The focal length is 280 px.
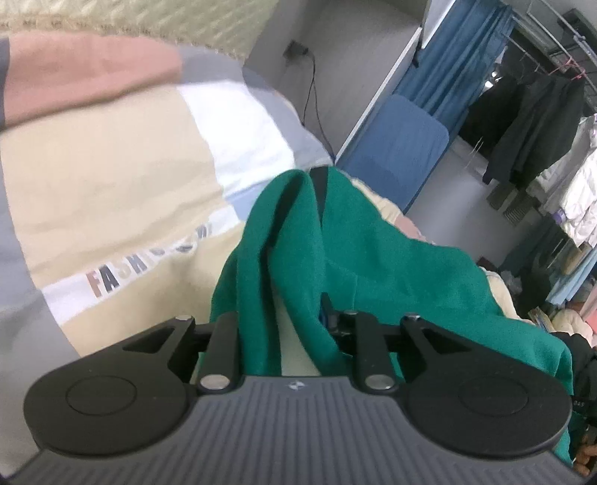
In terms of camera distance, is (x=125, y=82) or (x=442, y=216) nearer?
(x=125, y=82)

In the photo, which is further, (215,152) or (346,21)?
(346,21)

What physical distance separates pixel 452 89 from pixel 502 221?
1.203 metres

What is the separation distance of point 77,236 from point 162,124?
176 mm

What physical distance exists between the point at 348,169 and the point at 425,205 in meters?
1.196

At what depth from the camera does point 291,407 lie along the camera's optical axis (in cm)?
5.3

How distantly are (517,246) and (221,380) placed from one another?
9.234ft

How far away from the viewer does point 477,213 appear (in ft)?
6.698

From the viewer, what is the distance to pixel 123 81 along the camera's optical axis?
0.238 metres

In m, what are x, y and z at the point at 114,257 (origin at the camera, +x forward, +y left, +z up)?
(0.192, 0.149, -0.018)

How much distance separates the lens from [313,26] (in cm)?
108.7

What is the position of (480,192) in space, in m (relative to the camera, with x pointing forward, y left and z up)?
(1.966, -1.512, 0.358)

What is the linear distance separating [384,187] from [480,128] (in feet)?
3.059

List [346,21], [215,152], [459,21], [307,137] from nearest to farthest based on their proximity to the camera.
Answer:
[215,152]
[307,137]
[346,21]
[459,21]

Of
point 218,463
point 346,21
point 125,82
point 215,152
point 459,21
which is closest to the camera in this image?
point 218,463

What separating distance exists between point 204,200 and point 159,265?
0.115 m

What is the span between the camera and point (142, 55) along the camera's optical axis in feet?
0.848

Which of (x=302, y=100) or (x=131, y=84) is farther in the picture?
(x=302, y=100)

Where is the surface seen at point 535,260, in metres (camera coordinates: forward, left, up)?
(1.630, -1.878, -0.195)

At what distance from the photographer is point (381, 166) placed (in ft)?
4.153

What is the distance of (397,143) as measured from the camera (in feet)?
3.989

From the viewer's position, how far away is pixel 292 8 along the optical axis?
2.833 feet

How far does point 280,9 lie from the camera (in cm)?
81.1
